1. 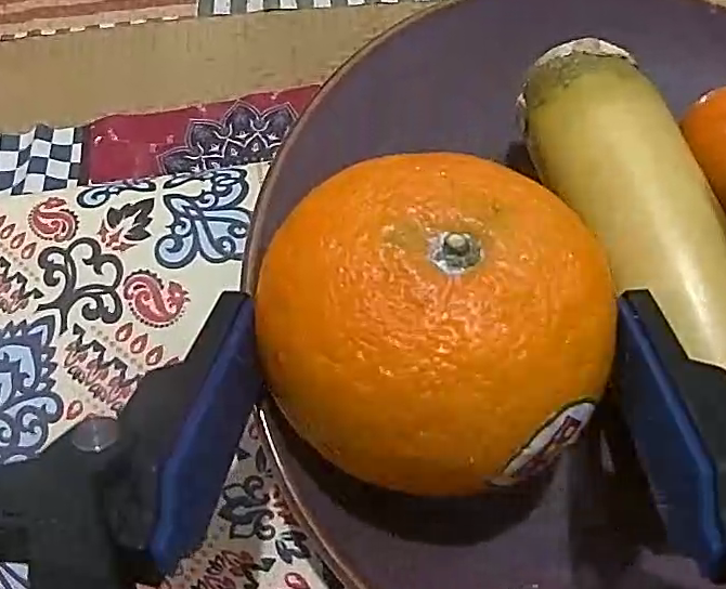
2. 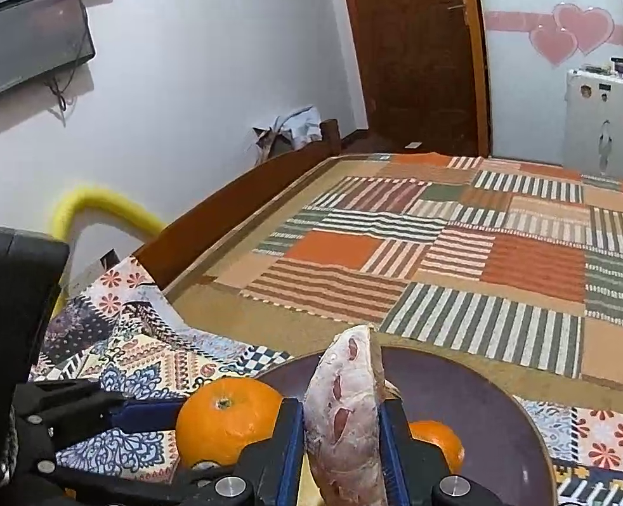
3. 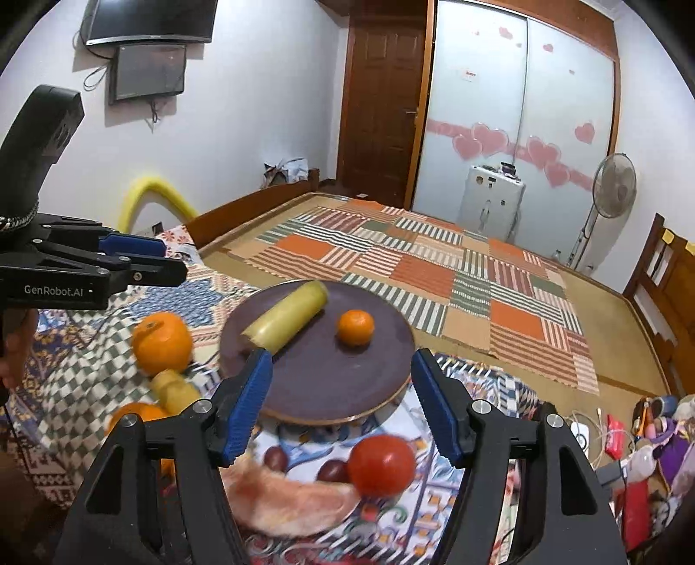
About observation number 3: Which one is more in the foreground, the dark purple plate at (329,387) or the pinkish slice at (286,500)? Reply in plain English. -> The pinkish slice is nearer the lens.
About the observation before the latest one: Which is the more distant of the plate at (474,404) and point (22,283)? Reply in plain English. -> I think the plate at (474,404).
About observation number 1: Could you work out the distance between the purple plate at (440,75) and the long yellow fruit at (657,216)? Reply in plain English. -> roughly 2.7 inches
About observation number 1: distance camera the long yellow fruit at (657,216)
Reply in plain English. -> I'd estimate 5.0 inches.
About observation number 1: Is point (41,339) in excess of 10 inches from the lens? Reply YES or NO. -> NO
